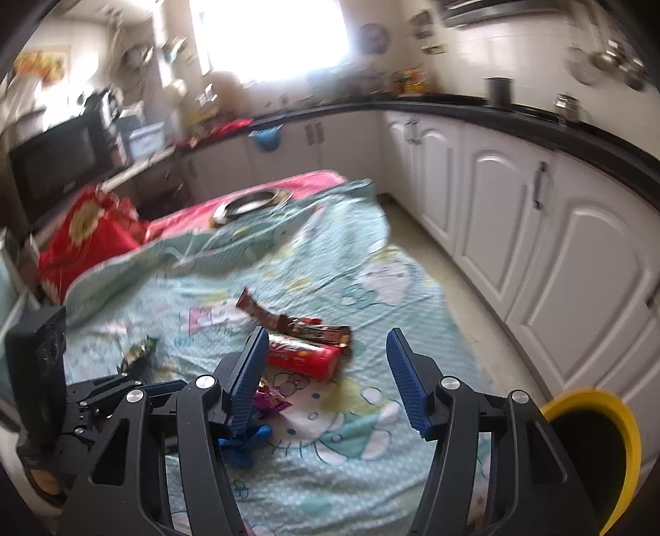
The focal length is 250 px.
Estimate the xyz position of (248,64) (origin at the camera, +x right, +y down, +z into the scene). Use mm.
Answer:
(-634, -1644, 1441)

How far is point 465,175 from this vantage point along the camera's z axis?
2.543ft

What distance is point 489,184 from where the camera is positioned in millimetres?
658

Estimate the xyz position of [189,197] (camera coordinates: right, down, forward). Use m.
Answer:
(-0.847, -0.446, 1.333)

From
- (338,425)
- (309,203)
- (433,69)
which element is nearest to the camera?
(338,425)

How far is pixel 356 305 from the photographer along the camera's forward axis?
29.3 cm

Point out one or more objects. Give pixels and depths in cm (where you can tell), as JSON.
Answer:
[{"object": "floor strip", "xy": [446, 288]}, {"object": "red tube", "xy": [303, 361], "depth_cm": 21.8}, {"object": "red bag", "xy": [86, 243]}]

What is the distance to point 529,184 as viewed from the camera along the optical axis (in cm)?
48.1

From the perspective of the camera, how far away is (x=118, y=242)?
0.430 meters

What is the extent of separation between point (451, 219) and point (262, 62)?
6.038 ft

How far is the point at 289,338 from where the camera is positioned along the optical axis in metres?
0.243

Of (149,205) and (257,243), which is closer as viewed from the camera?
(257,243)

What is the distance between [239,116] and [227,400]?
2.148m

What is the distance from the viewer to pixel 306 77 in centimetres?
156.3

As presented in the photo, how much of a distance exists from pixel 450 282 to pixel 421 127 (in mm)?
720

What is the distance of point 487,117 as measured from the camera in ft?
1.720

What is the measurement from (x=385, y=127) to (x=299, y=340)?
150.2 cm

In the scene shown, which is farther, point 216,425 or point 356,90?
point 356,90
